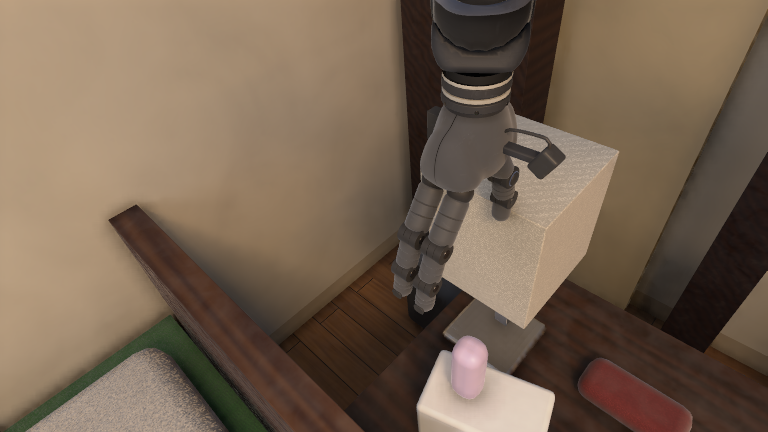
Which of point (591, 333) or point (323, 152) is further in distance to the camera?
point (323, 152)

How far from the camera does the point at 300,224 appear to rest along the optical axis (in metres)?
1.535

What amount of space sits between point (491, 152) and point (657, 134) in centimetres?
110.9

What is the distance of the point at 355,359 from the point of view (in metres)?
1.672

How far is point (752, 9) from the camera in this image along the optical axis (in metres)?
0.974

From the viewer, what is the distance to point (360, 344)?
1715 millimetres

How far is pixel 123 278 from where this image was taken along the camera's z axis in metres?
1.144

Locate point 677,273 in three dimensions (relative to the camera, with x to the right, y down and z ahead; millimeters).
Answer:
(986, 193, 1519)

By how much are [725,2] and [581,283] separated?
42.66 inches

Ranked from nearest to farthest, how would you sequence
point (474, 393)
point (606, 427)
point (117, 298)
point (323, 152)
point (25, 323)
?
1. point (474, 393)
2. point (606, 427)
3. point (25, 323)
4. point (117, 298)
5. point (323, 152)

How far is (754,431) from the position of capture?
2.561ft

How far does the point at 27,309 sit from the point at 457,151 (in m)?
1.090

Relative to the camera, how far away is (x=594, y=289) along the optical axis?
1760 mm

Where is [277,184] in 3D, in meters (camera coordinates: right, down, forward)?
(-0.325, -0.096, 1.381)

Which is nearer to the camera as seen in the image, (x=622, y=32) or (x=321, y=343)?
(x=622, y=32)

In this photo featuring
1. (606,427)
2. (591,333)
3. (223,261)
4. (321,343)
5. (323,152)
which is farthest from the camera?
(321,343)

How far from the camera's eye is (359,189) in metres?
1.686

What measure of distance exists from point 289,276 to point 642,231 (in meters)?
1.195

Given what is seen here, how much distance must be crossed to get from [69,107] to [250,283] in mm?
755

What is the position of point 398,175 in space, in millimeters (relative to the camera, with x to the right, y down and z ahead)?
(59, -164, 1831)

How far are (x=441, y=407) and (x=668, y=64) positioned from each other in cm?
102.4

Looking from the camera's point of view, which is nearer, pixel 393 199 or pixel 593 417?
pixel 593 417

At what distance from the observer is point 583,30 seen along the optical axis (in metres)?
1.249
